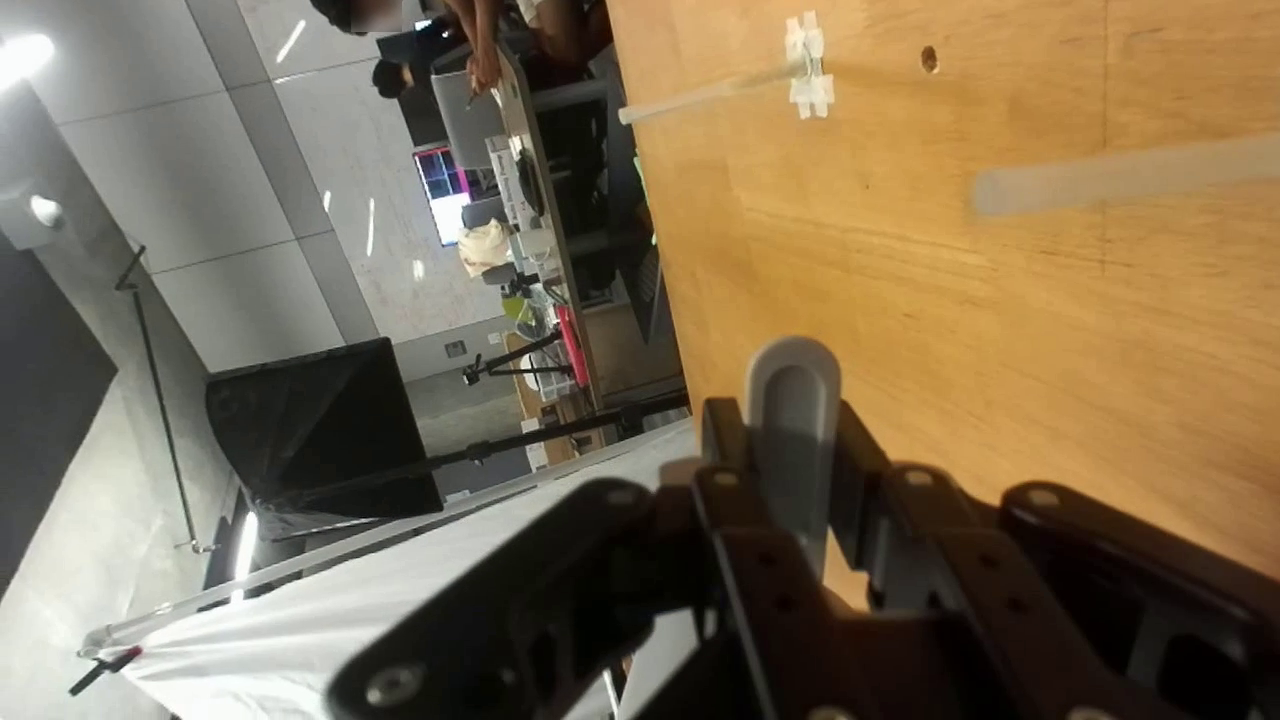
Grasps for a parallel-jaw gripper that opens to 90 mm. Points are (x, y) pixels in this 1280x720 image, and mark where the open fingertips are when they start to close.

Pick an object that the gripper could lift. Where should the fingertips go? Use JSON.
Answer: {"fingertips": [[1083, 111], [1196, 253]]}

